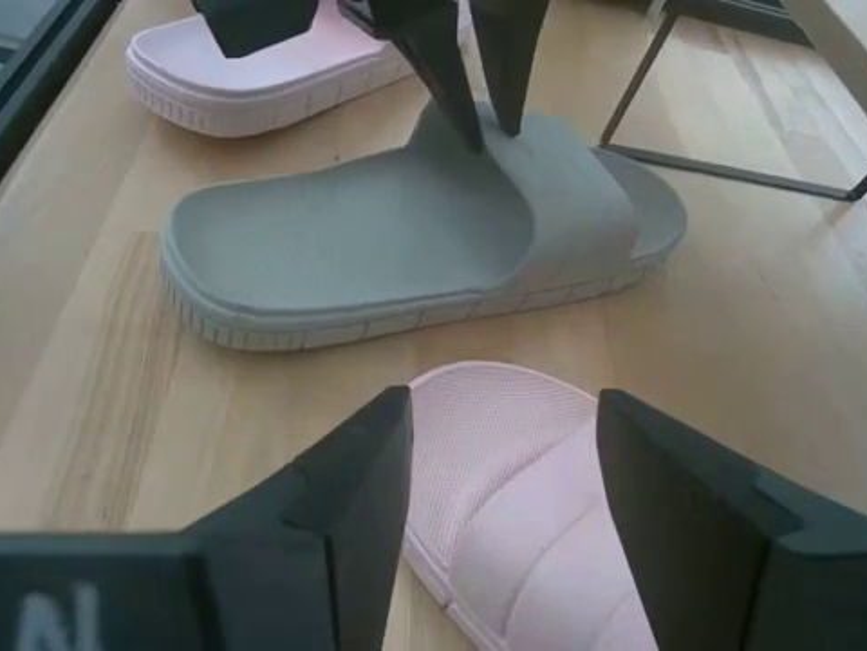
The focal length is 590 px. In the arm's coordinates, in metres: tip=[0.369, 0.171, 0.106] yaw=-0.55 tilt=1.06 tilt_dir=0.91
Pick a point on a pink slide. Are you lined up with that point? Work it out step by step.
Pink slide: pixel (515, 557)
Spot straight below the gripper: (424, 585)
Offset right in the picture ≈ 0.021 m
Offset up in the picture ≈ 0.000 m
Picture right, in the arm's axes = (cos(yaw), sin(yaw)) = (cos(-0.55), sin(-0.55)) = (0.853, -0.523)
Picture up, in the arm's axes = (-sin(yaw), cos(yaw)) = (0.523, 0.853)
Move = offset right * picture right + offset up * picture up = 0.021 * (0.853, -0.523) + 0.000 * (0.523, 0.853) = (0.018, -0.011) m
New position = tip + move = (0.369, 0.171) + (0.018, -0.011) = (0.387, 0.160) m
Length of the move = sqrt(0.018^2 + (-0.011)^2) = 0.021 m
Lined up (within 0.02 m)? 0.021 >= 0.02, so no
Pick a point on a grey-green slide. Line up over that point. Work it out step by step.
Grey-green slide: pixel (434, 234)
Spot straight below the gripper: (424, 585)
Offset right in the picture ≈ -0.003 m
Offset up in the picture ≈ 0.148 m
Picture right, in the arm's axes = (cos(yaw), sin(yaw)) = (cos(-0.55), sin(-0.55)) = (0.853, -0.523)
Picture up, in the arm's axes = (-sin(yaw), cos(yaw)) = (0.523, 0.853)
Move = offset right * picture right + offset up * picture up = -0.003 * (0.853, -0.523) + 0.148 * (0.523, 0.853) = (0.075, 0.128) m
New position = tip + move = (0.369, 0.171) + (0.075, 0.128) = (0.444, 0.299) m
Length of the move = sqrt(0.075^2 + 0.128^2) = 0.148 m
Already lined up (within 0.02 m)? 0.148 >= 0.02, so no
